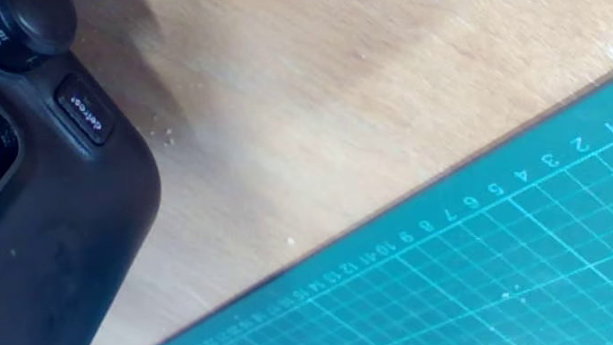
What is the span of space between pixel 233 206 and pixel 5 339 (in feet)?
0.573

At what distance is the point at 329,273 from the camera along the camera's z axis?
0.409 metres

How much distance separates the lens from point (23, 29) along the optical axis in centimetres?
24.1

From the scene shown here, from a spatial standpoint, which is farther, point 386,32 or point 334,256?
point 334,256

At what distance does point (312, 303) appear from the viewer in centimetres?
43.4

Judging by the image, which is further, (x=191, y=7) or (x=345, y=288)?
(x=345, y=288)

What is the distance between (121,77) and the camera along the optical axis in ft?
1.124

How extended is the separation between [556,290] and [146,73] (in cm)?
24.6

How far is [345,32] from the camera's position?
0.964 ft

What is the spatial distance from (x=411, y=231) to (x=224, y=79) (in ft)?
0.432

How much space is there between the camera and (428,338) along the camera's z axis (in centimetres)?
42.9

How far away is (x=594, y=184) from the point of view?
1.043 ft

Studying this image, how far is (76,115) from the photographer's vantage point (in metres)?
0.278

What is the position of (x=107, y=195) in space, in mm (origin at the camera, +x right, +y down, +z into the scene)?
(-87, 10, 289)

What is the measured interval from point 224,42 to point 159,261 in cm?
19.1

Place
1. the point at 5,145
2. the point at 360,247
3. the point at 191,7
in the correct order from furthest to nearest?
the point at 360,247, the point at 191,7, the point at 5,145

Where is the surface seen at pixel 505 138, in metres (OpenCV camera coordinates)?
(0.091, -0.016, 0.313)

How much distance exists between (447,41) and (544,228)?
117mm

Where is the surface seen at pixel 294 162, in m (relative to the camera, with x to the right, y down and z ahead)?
(-0.006, -0.006, 0.355)

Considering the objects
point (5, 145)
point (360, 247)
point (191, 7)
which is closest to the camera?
point (5, 145)

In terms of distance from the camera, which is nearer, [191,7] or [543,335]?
[191,7]

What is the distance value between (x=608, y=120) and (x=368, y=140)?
0.342 ft

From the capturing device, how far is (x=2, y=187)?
24.1 centimetres
